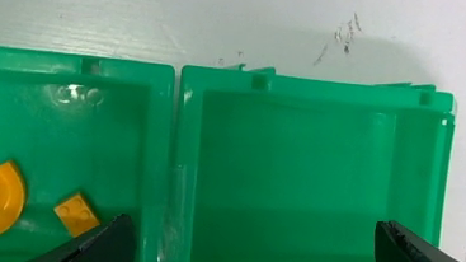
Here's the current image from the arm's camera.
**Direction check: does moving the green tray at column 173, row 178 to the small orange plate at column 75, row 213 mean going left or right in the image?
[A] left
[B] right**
[A] left

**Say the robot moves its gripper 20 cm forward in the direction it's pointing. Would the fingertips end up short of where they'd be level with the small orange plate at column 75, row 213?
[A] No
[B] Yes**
[A] No

